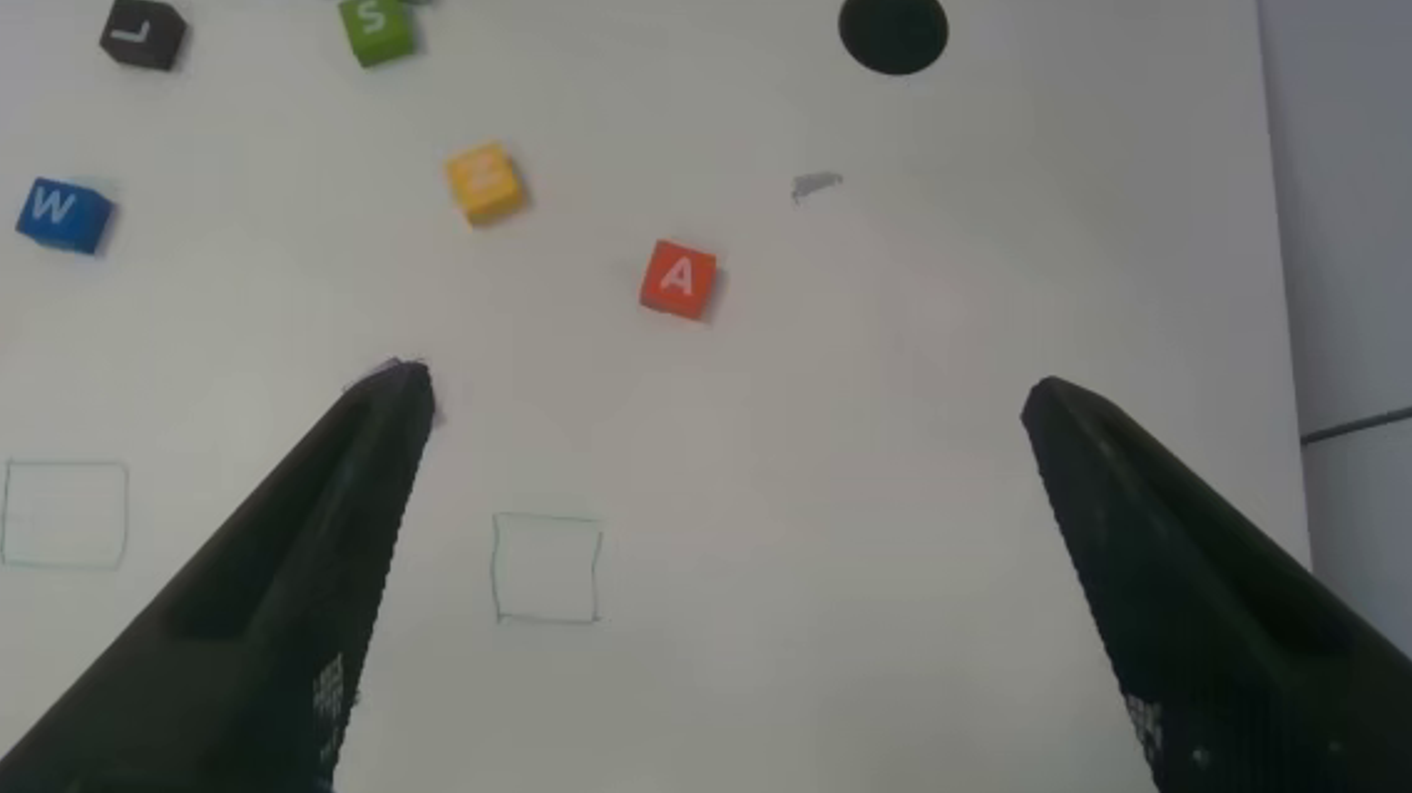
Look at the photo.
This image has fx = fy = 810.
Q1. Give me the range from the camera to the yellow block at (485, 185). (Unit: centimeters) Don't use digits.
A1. forty centimetres

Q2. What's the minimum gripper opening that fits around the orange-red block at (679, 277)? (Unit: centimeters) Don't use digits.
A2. three centimetres

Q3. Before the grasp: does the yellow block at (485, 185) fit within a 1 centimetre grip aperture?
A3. no

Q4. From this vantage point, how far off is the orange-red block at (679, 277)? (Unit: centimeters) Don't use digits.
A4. thirty-nine centimetres

